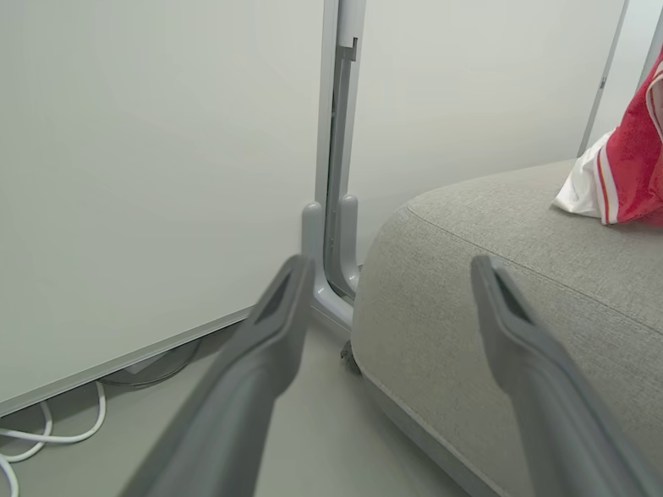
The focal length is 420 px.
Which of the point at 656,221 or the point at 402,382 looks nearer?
the point at 656,221

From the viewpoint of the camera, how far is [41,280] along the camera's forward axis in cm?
50.7

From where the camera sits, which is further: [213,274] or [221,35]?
[213,274]

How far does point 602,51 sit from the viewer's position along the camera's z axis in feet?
3.653

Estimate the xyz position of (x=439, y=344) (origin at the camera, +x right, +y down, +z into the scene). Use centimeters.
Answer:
(10.8, 9.6, 40.2)

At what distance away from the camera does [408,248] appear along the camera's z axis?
0.437 m

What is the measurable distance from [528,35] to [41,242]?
0.973m

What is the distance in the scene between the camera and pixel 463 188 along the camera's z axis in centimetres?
47.7

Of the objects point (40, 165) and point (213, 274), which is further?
point (213, 274)

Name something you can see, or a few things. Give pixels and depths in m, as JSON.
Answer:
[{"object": "wall", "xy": [75, 156], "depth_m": 0.477}]

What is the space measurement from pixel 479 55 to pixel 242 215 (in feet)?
1.889

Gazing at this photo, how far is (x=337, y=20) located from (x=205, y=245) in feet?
1.230

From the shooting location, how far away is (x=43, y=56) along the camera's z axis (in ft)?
1.393

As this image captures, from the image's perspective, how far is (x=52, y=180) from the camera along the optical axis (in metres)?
0.472

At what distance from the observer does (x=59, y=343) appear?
1.790ft

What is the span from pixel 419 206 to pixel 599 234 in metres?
0.191

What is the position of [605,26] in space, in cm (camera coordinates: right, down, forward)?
(79.9, -65.7, 106.4)

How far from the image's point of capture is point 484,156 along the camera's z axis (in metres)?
0.965
